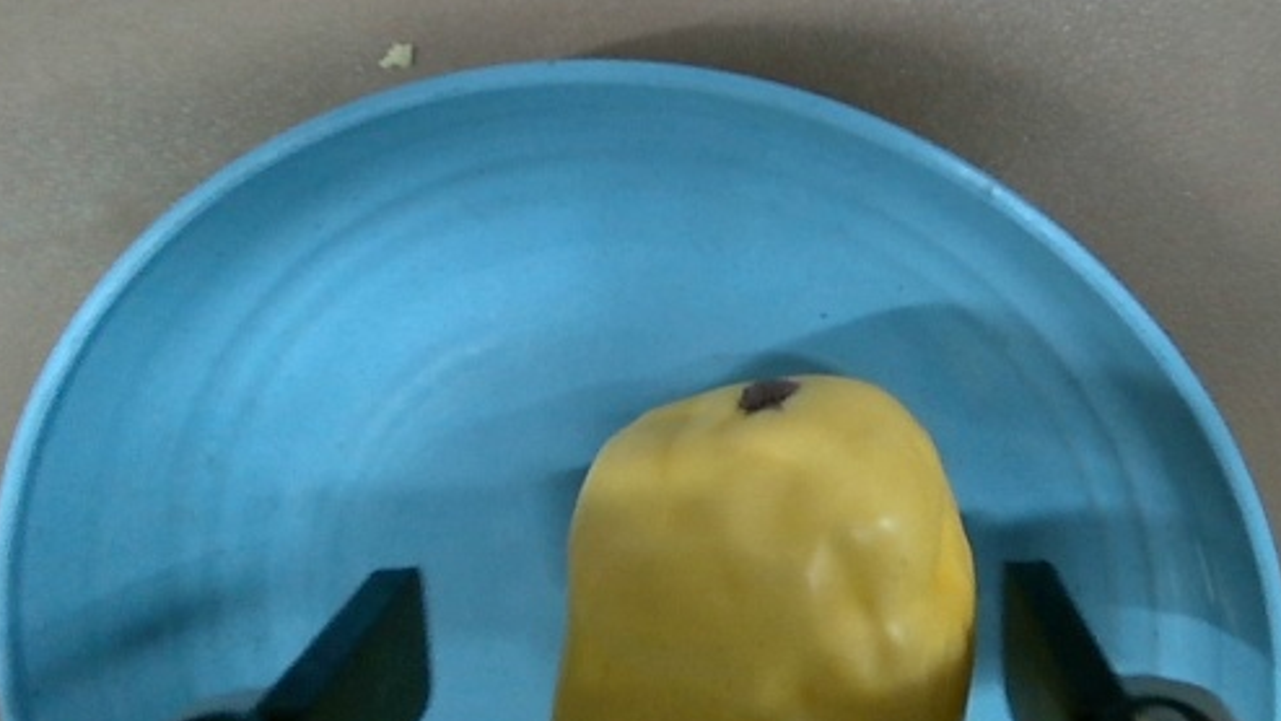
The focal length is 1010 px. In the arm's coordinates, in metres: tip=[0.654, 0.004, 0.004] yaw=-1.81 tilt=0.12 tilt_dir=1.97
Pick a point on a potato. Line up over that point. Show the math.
Potato: at (768, 608)
Where the gripper would land: (715, 589)
Offset right in the picture ≈ 0.013 m
Offset up in the picture ≈ 0.019 m
Picture right, in the arm's axes = (cos(yaw), sin(yaw)) = (cos(-1.81), sin(-1.81)) = (-0.237, -0.972)
Picture up, in the arm's axes = (-sin(yaw), cos(yaw)) = (0.972, -0.237)
Move = offset right · picture right + offset up · picture up = 0.013 · (-0.237, -0.972) + 0.019 · (0.972, -0.237) = (0.015, -0.017) m
Goal = tip + move = (0.654, 0.004) + (0.015, -0.017) = (0.669, -0.013) m
Length of the move = √(0.015² + (-0.017)²) = 0.023 m
Lined up to begin with (within 0.02 m)? 0.023 ≥ 0.02, so no
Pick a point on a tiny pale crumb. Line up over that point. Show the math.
Tiny pale crumb: at (395, 58)
Where the gripper would land: (715, 589)
Offset right in the picture ≈ -0.050 m
Offset up in the picture ≈ 0.087 m
Picture right, in the arm's axes = (cos(yaw), sin(yaw)) = (cos(-1.81), sin(-1.81)) = (-0.237, -0.972)
Picture up, in the arm's axes = (-sin(yaw), cos(yaw)) = (0.972, -0.237)
Move = offset right · picture right + offset up · picture up = -0.050 · (-0.237, -0.972) + 0.087 · (0.972, -0.237) = (0.096, 0.028) m
Goal = tip + move = (0.654, 0.004) + (0.096, 0.028) = (0.750, 0.032) m
Length of the move = √(0.096² + 0.028²) = 0.100 m
Lined up to begin with (within 0.02 m)? 0.100 ≥ 0.02, so no
